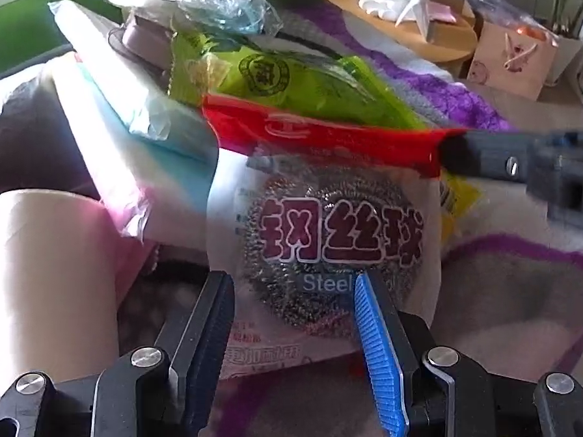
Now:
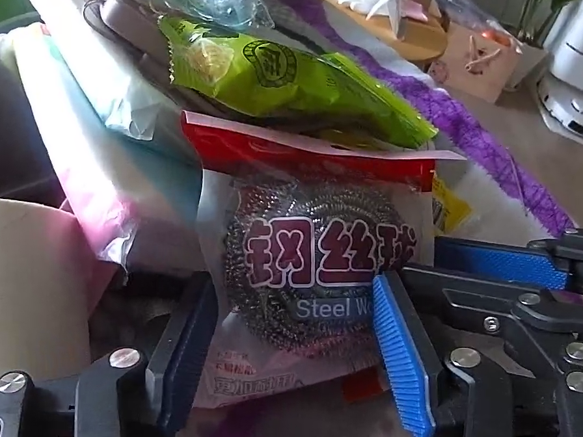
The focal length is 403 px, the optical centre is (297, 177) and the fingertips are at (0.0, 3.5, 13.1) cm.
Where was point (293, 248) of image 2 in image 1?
[302, 226]
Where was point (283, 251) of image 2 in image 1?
[292, 228]
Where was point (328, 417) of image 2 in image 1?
[333, 385]
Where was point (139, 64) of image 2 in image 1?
[158, 79]
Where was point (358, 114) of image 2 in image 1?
[345, 116]
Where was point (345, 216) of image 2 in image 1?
[351, 198]
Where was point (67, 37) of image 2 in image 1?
[96, 62]
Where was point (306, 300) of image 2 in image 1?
[312, 275]
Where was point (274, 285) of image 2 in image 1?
[284, 260]
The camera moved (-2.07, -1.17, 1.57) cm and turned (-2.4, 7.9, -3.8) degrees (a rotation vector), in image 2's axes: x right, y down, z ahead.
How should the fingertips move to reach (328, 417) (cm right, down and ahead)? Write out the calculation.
Match in image 1: (333, 385)
Lens distortion: noticeable, but triangulation still works here
Corrected for the turn = (333, 385) rotated by (2.4, -7.9, 3.8) degrees = (264, 364)
Shift in x = 264 - 328 = -64 px
Pixels from centre = 264 - 297 = -33 px
Depth = (focal length * move right - pixels from centre * move ahead) / shift = (403 * (-2.07) - (-33) * 1.57) / (-64) = (-834.21 - (-51.81)) / (-64) = -782.4 / (-64) = 12.2 cm
Right of the camera ≈ 1.1 cm
Down from the camera ≈ 8.3 cm
Offset = (right, down, depth) - fingertips = (1.1, 8.3, 12.2) - (0.0, 3.5, 13.1) = (1.1, 4.8, -0.9) cm
Would the fingertips close on that exact spot? no
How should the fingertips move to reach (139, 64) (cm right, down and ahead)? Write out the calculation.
Match in image 1: (158, 79)
Lens distortion: noticeable, but triangulation still works here
Corrected for the turn = (158, 79) rotated by (2.4, -7.9, 3.8) degrees = (98, 43)
Shift in x = 98 - 139 = -41 px
Pixels from centre = 98 - 297 = -199 px
Depth = (focal length * move right - pixels from centre * move ahead) / shift = (403 * (-2.07) - (-199) * 1.57) / (-41) = (-834.21 - (-312.43)) / (-41) = -521.78 / (-41) = 12.7 cm
Right of the camera ≈ -5.4 cm
Down from the camera ≈ -3.9 cm
Offset = (right, down, depth) - fingertips = (-5.4, -3.9, 12.7) - (0.0, 3.5, 13.1) = (-5.4, -7.4, -0.4) cm
Would the fingertips close on that exact spot? no
